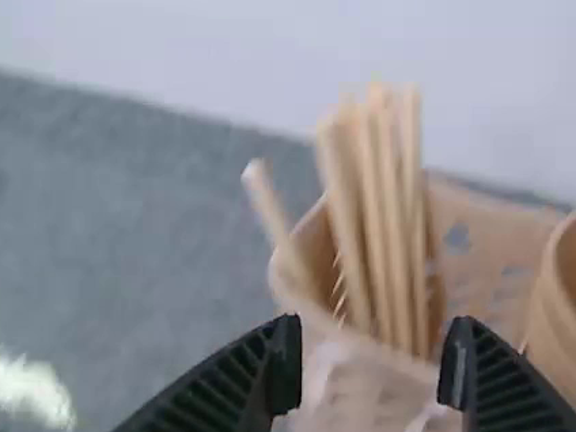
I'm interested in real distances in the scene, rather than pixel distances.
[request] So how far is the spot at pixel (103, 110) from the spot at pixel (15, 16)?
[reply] approximately 10.5cm
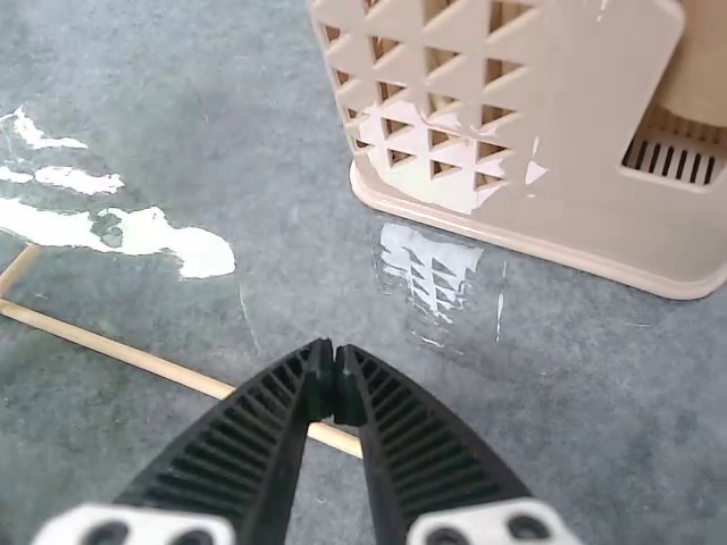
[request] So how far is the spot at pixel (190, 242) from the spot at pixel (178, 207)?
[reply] approximately 2.0cm
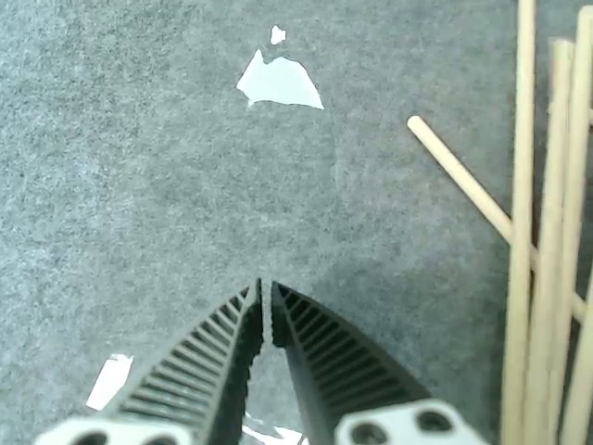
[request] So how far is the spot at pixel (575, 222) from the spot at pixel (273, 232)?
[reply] approximately 10.5cm
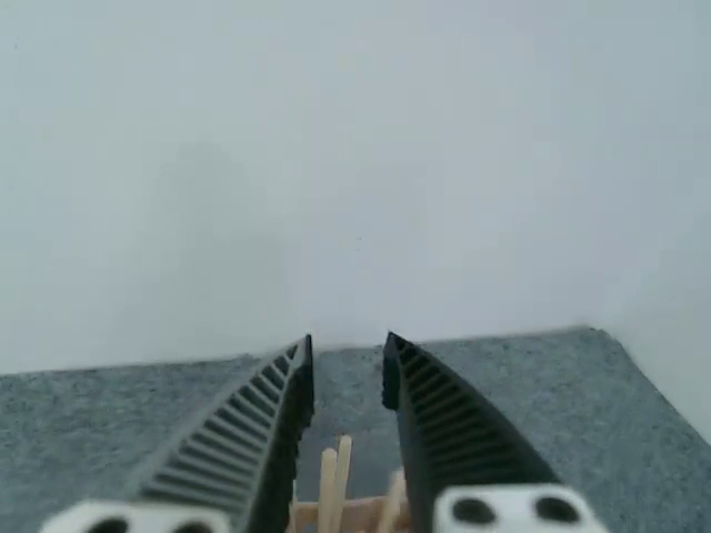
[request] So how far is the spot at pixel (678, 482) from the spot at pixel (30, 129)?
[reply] approximately 62.0cm
